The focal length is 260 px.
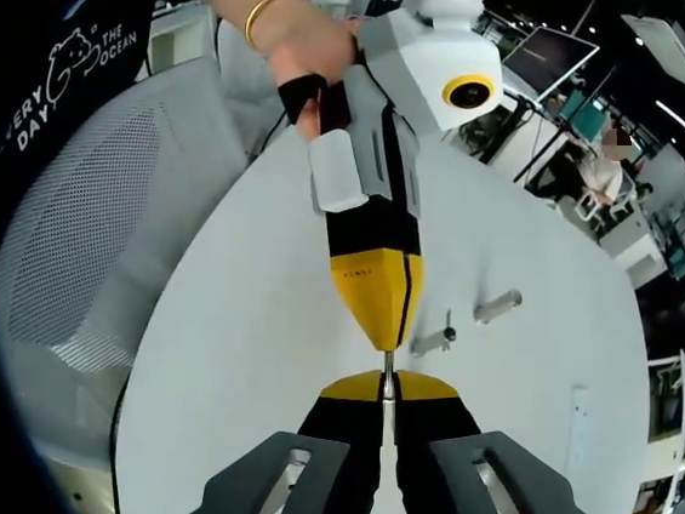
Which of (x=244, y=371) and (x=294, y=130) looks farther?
(x=294, y=130)

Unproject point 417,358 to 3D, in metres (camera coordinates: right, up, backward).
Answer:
(0.074, -0.103, -0.237)

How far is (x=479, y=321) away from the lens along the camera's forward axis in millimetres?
270

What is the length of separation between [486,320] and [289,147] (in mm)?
359

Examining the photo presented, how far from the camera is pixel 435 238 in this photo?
323mm

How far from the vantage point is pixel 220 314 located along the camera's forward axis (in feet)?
0.721

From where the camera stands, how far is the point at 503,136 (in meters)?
0.628

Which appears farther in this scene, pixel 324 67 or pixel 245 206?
pixel 245 206

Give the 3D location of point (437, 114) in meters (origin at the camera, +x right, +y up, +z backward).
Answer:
(0.051, 0.082, -0.122)

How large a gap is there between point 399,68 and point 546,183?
2333mm

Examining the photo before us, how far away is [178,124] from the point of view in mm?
218

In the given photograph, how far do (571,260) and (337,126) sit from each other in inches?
23.10

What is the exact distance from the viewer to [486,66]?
81 mm

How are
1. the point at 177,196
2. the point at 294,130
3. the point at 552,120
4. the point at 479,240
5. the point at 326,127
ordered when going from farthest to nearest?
the point at 552,120 → the point at 294,130 → the point at 479,240 → the point at 177,196 → the point at 326,127

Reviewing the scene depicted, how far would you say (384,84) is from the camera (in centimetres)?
10.1

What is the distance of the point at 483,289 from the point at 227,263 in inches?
12.17

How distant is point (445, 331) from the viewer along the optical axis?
0.620 ft
